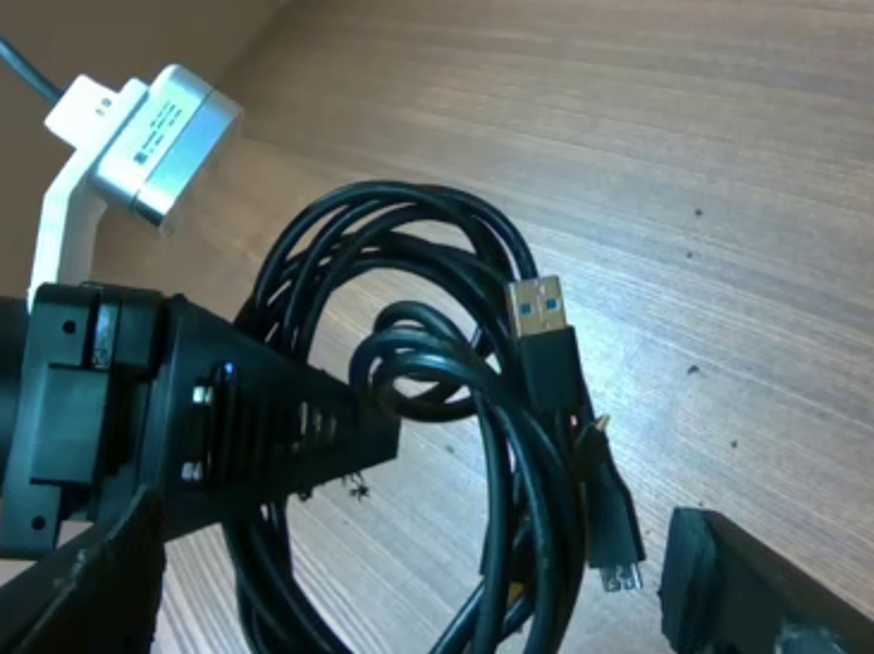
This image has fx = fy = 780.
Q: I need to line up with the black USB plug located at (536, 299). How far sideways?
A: 2.7 centimetres right or so.
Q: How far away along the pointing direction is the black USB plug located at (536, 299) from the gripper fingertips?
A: Around 9.9 centimetres forward.
